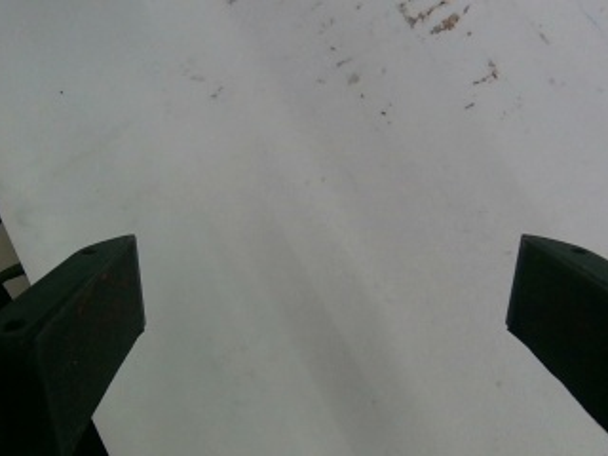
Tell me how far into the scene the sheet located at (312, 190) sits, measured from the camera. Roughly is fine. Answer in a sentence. Its depth is about 20 cm.
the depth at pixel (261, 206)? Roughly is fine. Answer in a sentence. I'd estimate 20 cm.
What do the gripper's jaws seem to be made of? Dark plastic or rubber, by the look of it
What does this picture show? A pale, whitish surface with brown marks and specks towards the top, seen between the two dark jaws of a gripper.
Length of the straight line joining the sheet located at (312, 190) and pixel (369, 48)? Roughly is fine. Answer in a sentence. I get 8 cm.
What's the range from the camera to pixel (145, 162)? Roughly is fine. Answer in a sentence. The camera is 20 cm from pixel (145, 162).
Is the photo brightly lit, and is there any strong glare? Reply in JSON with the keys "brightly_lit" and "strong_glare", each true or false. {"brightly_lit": false, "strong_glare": false}
